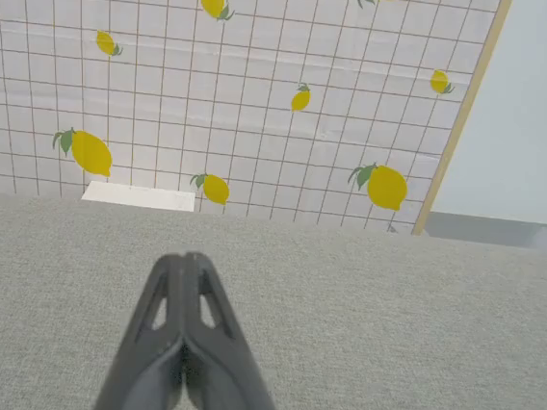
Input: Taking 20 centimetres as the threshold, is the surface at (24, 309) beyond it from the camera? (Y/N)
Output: Y.
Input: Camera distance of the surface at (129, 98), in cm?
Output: Around 86.1 centimetres.
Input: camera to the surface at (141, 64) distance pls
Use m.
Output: Around 0.835 metres.
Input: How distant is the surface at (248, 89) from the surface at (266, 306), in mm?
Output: Around 632 millimetres.
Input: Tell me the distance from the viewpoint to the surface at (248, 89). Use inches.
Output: Around 34.8 inches.
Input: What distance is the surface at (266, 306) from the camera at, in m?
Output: Around 0.320 metres.
